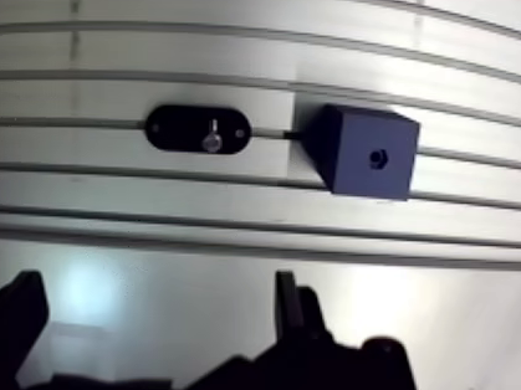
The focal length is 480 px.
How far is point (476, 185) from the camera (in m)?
0.50
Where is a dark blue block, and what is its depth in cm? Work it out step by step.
Location: (358, 140)
Edges: (354, 194), (363, 110)
Span in the image = sqrt((363 - 354)^2 + (194 - 110)^2) = 84 px
Actual span ≈ 7.6 cm
Depth = focal length * actual span / span in the image = 480 * 7.6 / 84 = 43.4 cm
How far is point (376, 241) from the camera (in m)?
0.52
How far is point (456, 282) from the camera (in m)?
0.53
